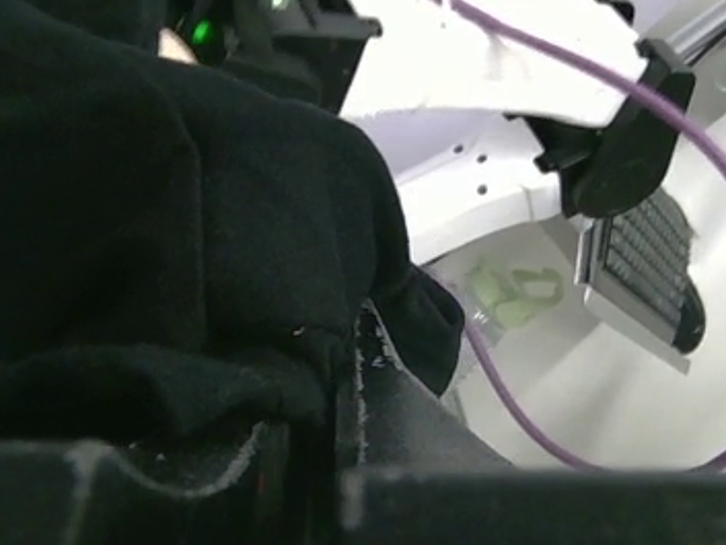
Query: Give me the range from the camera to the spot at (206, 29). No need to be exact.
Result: 32 cm.
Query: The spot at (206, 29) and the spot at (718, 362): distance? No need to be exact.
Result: 116 cm.
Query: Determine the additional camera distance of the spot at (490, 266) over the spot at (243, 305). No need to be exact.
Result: 91 cm.
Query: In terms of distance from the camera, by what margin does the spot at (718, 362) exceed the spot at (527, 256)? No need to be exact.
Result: 25 cm.
